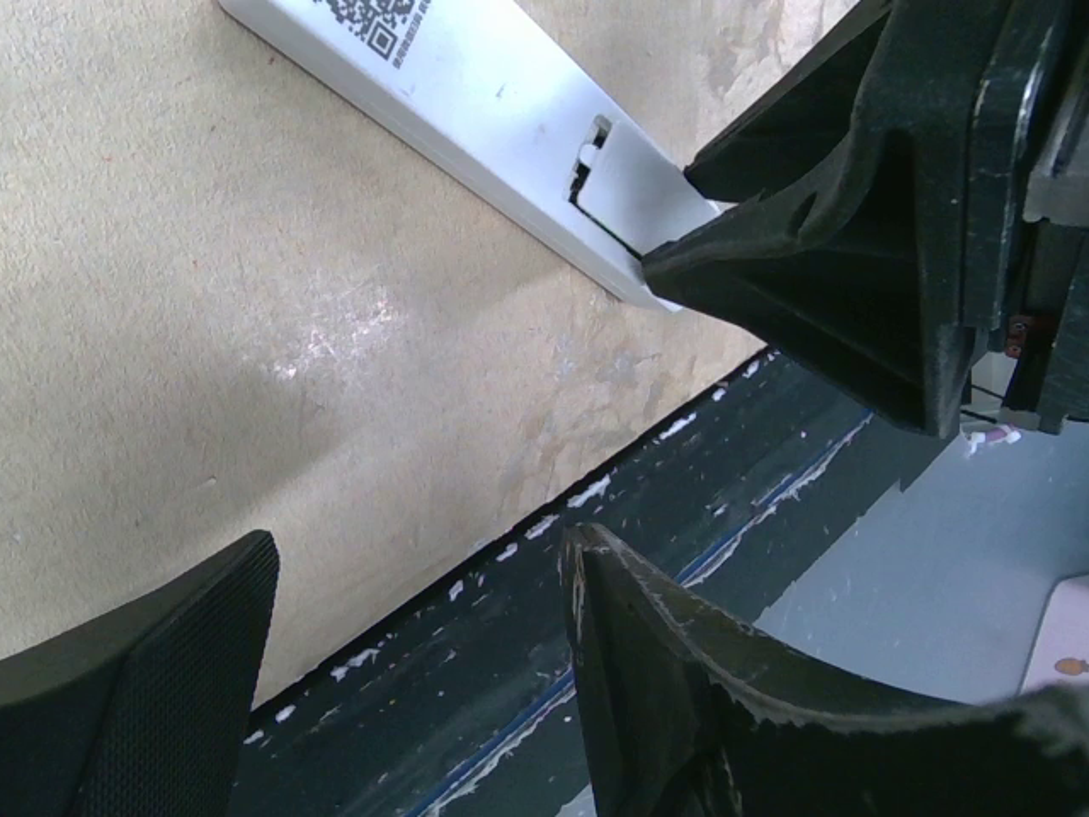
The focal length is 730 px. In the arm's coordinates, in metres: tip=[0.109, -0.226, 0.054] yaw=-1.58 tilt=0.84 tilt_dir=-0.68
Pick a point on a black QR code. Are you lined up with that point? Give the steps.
Black QR code: at (383, 38)
Spot straight below the gripper: (328, 477)
Offset right in the image ≈ 0.003 m
Offset up in the image ≈ 0.098 m
Image right, in the arm's axes = (cos(yaw), sin(yaw)) = (cos(-1.58), sin(-1.58)) = (-0.009, -1.000)
Image up, in the arm's axes = (-sin(yaw), cos(yaw)) = (1.000, -0.009)
Move = offset right × image right + offset up × image up = 0.003 × (-0.009, -1.000) + 0.098 × (1.000, -0.009) = (0.098, -0.004) m
Goal = tip + move = (0.109, -0.226) + (0.098, -0.004) = (0.207, -0.230) m
Distance to move = √(0.098² + (-0.004)²) = 0.098 m
Lined up (within 0.02 m)? 0.098 ≥ 0.02, so no
